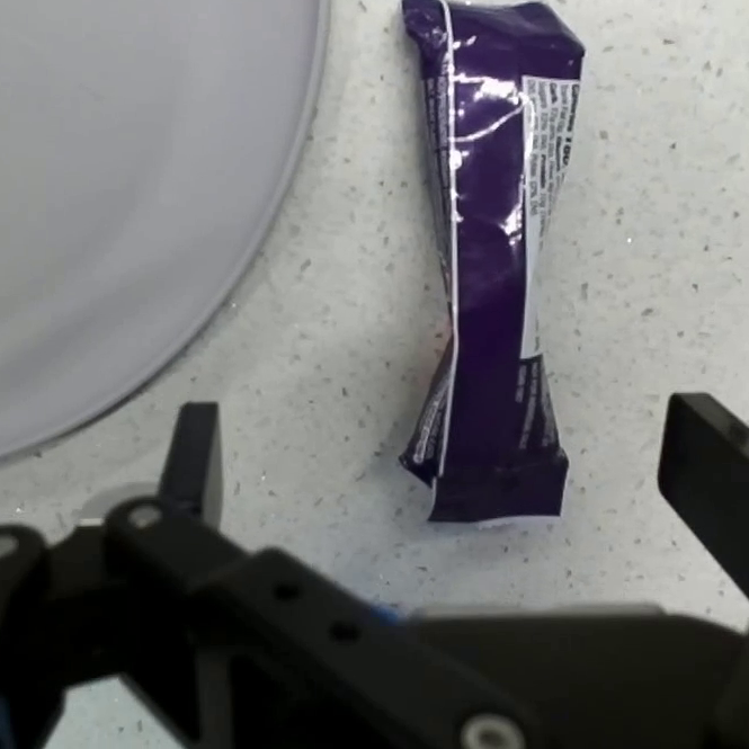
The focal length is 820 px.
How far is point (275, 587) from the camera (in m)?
0.09
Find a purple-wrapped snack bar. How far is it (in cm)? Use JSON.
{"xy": [502, 52], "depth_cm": 20.1}
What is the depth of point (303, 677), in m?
0.08
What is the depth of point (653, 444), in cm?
25.6
